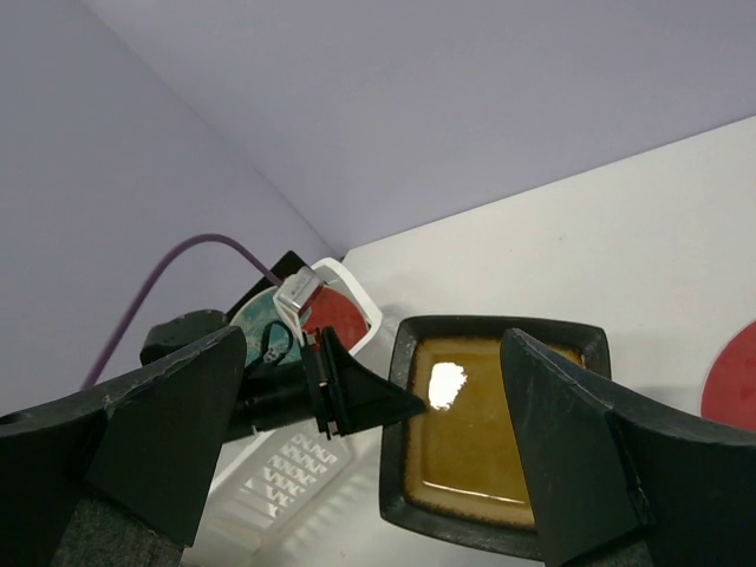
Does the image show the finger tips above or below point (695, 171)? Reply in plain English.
In the image, the finger tips are below point (695, 171).

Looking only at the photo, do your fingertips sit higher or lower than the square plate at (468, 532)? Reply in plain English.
The fingertips are higher in the photo.

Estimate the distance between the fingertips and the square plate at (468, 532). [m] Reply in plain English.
The distance from the fingertips to the square plate at (468, 532) is 0.288 m.

